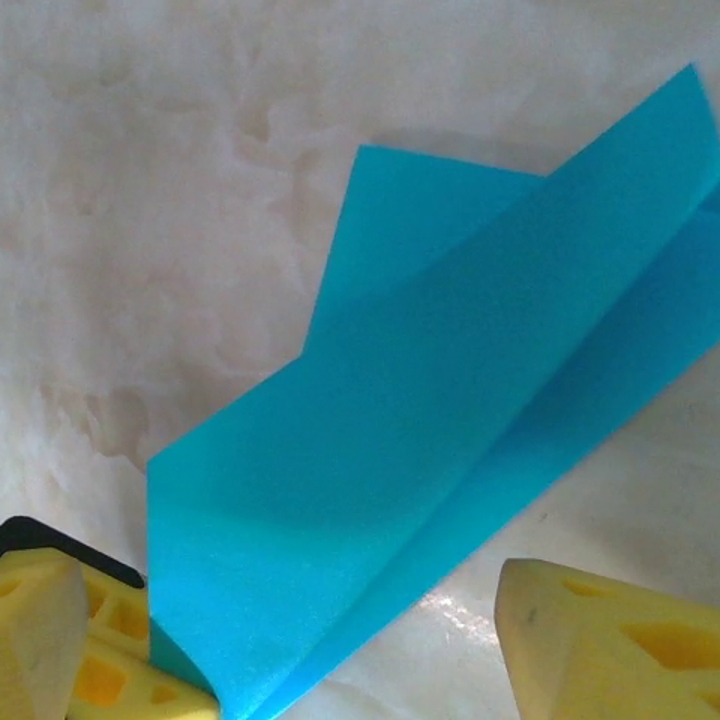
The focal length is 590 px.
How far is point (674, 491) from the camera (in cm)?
9.5
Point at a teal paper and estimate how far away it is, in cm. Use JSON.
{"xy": [324, 498], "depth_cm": 10.7}
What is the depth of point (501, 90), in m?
0.110
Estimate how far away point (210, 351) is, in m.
0.169
